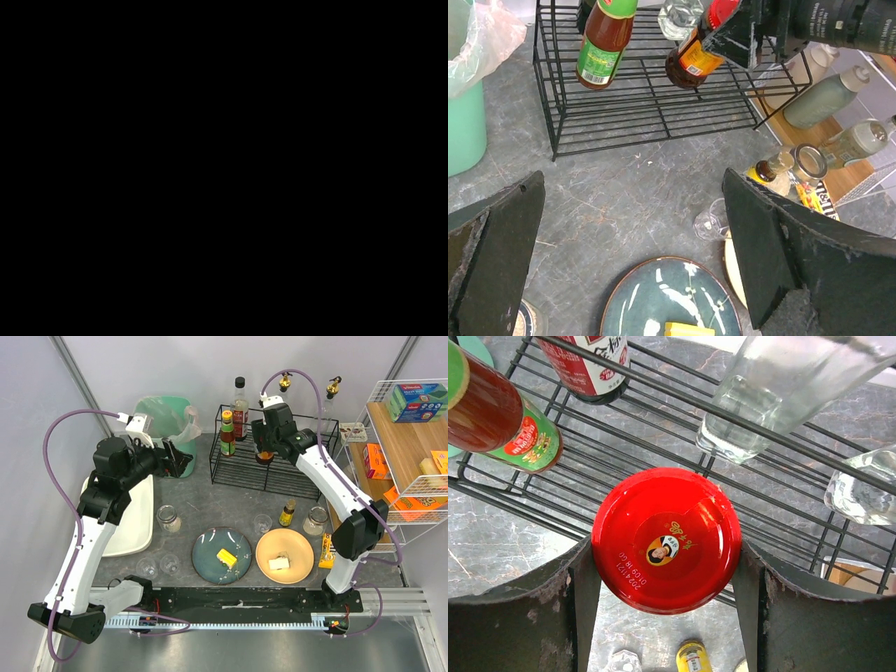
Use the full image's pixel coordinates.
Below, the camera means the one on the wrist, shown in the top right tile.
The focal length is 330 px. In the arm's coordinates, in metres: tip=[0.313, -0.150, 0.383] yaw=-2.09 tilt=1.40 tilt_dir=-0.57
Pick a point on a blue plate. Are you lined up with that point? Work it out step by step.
Blue plate: at (649, 302)
Spot straight below the gripper: (563, 277)
Error right in the image ≈ 0.127 m
Error up in the image ≈ -0.031 m
Image right, in the arm's axes = (cos(yaw), sin(yaw)) = (cos(-2.09), sin(-2.09)) = (-0.496, -0.868)
Image up, in the arm's axes = (-sin(yaw), cos(yaw)) = (0.868, -0.496)
Move = error right * image right + error up * image up = 0.127 * (-0.496, -0.868) + (-0.031) * (0.868, -0.496) = (-0.090, -0.095) m
New position = tip + move = (0.313, -0.150) + (-0.090, -0.095) = (0.223, -0.245) m
Distance to move = sqrt((-0.090)^2 + (-0.095)^2) = 0.131 m
Lined up (within 0.02 m)? 0.131 >= 0.02, so no
